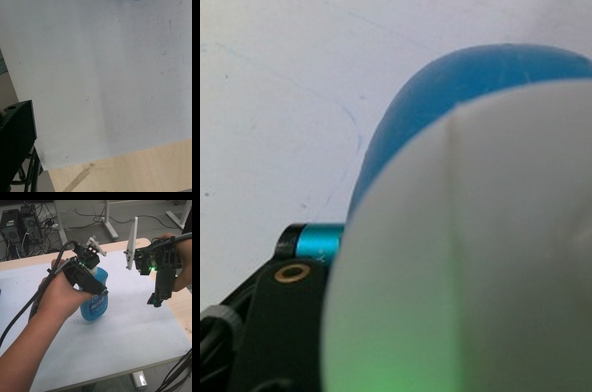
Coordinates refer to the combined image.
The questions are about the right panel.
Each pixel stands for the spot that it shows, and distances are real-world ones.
Operator: What's the distance between point [209, 255] and point [223, 68]?
Robot: 143 millimeters
Operator: Farther one, point [575, 9] or point [223, 68]?
Robot: point [223, 68]
Operator: Checking: how far is point [209, 255] from my camera right now?
Robot: 277 millimeters
Operator: I need the actual distance from point [240, 184] to point [575, 9], not the on-screen one.
Robot: 277 millimeters
Operator: Tell me which of point [238, 204] and point [225, 25] sits nearer to the lens.
Robot: point [238, 204]
Operator: What is the direct line distance between point [309, 215] and point [225, 25]?
Robot: 177 millimeters
